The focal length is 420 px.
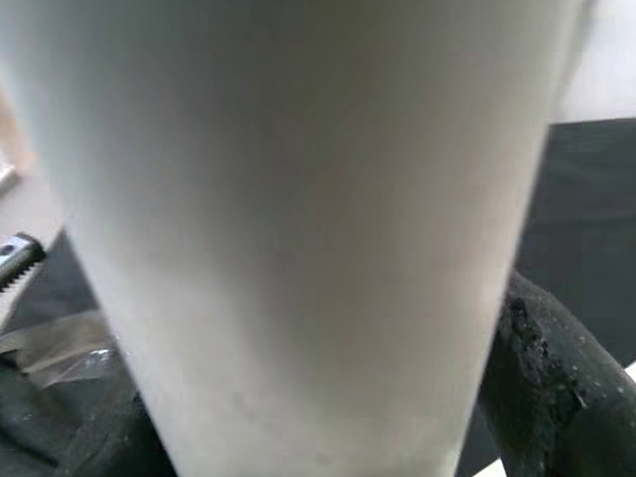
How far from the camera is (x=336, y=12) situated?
36 mm

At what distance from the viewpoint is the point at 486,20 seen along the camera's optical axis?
3.8 centimetres

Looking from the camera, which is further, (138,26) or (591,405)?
(591,405)

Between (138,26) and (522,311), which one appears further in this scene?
(522,311)

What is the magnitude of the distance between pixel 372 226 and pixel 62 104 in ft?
0.110

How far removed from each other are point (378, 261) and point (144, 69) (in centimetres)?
3.1

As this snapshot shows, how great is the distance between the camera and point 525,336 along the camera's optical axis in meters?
0.064

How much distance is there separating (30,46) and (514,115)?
0.048 meters

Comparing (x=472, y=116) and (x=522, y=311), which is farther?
(x=522, y=311)

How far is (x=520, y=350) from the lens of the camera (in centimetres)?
6.5

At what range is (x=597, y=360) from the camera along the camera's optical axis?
2.43 inches

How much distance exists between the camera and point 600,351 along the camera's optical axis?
0.064 metres

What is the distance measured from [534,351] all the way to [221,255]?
49mm

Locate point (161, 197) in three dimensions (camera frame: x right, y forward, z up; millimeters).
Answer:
(-16, 43, 4)

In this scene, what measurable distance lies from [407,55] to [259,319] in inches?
1.31

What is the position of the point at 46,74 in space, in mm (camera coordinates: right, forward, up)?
(-26, 40, 16)

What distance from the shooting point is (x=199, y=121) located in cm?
3.9

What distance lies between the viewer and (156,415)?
6.2 cm

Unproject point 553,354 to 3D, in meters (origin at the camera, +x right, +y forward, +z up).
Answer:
(0.034, 0.062, -0.017)

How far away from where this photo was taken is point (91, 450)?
57 millimetres
